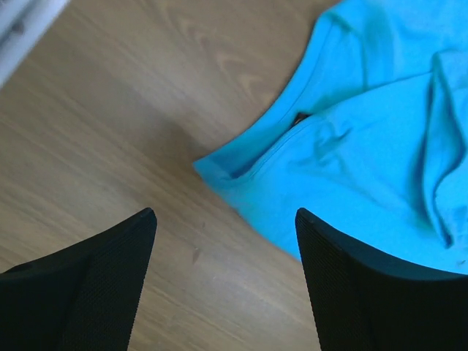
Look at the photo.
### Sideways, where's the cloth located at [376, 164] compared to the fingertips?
12.5 cm right

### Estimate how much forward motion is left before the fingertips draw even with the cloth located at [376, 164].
8.3 cm

